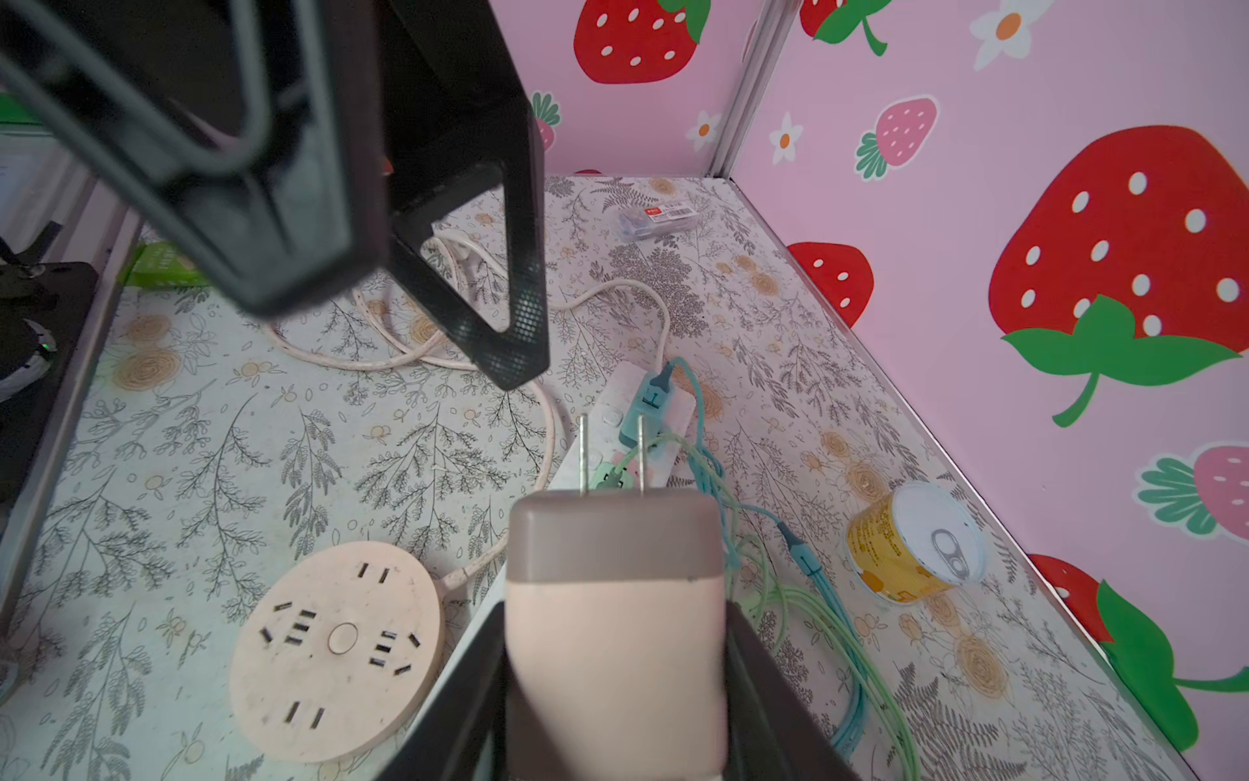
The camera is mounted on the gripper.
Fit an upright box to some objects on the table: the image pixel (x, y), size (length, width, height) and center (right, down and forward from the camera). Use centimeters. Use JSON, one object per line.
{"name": "yellow can", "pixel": [916, 542], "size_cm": [7.4, 6.8, 6.1], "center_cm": [22.4, 11.8, 35.8]}

